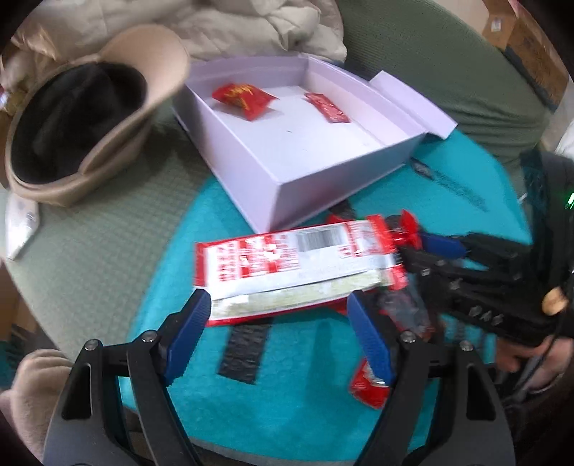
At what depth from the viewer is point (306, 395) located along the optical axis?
0.11 m

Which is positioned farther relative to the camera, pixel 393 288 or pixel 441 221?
pixel 441 221

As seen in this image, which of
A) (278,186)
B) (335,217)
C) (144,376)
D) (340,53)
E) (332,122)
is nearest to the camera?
(144,376)

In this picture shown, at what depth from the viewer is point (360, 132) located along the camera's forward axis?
0.26 m

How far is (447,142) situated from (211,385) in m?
0.54

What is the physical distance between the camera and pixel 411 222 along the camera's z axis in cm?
16.4

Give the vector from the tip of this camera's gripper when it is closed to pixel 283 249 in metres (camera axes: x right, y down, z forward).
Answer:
(0.002, -0.023, 0.010)

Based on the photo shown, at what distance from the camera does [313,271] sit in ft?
0.43

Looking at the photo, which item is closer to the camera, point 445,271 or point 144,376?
point 144,376

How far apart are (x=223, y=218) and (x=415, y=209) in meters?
0.20

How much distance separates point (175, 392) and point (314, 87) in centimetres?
40.6

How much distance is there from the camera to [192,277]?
5.52 inches

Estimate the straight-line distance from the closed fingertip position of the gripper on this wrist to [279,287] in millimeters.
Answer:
2

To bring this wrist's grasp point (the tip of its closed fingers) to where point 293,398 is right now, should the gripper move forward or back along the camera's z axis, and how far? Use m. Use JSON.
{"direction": "back", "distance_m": 0.022}

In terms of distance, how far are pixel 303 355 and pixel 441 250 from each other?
0.467ft

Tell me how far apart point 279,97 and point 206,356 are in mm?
317

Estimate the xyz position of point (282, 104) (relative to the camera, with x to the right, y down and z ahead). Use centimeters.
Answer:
(0.3, -17.4, 26.6)

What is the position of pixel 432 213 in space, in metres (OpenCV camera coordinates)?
(0.177, -0.020, 0.212)

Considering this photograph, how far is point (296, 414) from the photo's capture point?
4.05 inches

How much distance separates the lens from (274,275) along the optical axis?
133 mm

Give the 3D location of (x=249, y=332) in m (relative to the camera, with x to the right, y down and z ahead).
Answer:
(-0.020, 0.064, 0.128)

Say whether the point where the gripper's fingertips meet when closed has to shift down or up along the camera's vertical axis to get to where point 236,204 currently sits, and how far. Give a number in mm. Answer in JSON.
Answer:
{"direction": "up", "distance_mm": 55}

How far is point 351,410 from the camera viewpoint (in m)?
0.11

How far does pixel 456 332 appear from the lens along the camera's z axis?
142 mm

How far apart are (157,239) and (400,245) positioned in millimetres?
191

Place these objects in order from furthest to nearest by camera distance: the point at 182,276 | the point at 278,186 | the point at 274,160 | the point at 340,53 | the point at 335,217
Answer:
the point at 340,53, the point at 274,160, the point at 335,217, the point at 182,276, the point at 278,186

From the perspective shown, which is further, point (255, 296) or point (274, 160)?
point (274, 160)
